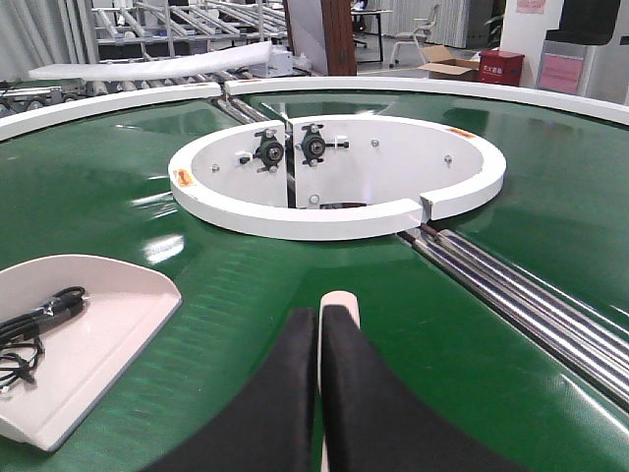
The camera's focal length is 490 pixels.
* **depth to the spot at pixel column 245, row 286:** 607 millimeters
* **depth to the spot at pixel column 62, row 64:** 2263 millimeters
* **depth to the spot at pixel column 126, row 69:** 1990 millimeters
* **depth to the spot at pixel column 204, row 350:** 503 millimeters
